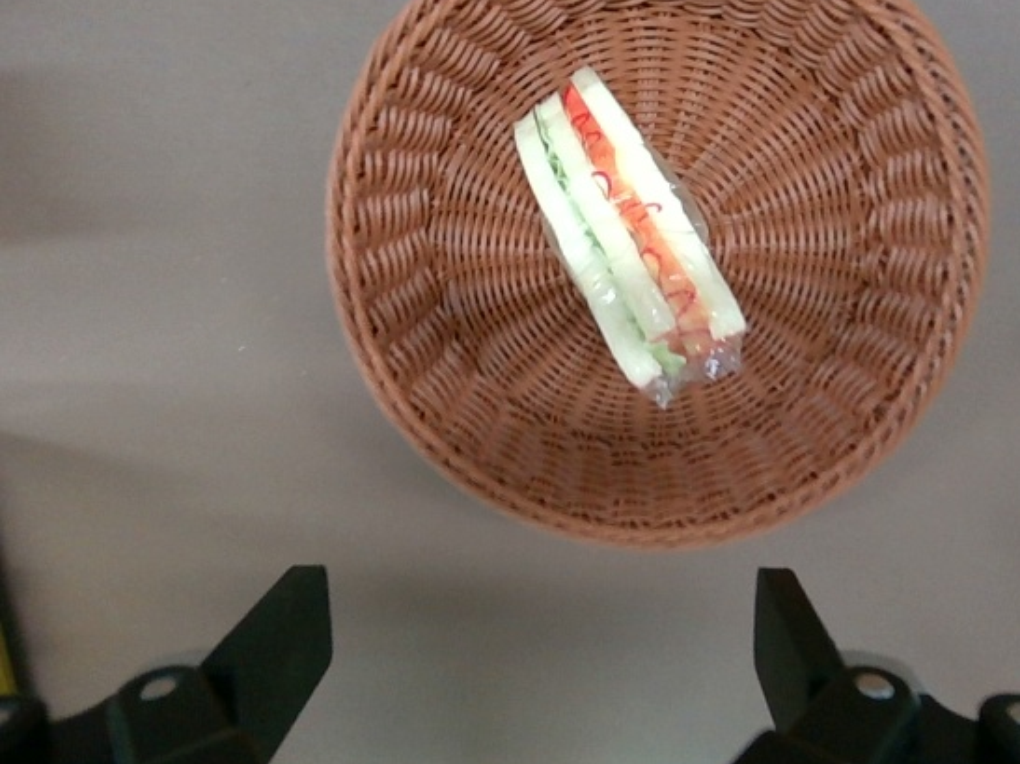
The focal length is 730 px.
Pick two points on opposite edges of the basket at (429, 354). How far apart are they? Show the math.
True size: about 28.5 cm
Edge pixels: (329, 218), (987, 218)
Apparent size = 987 - 329 = 658 px
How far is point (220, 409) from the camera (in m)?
0.408
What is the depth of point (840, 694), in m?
0.103
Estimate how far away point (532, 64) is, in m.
0.339
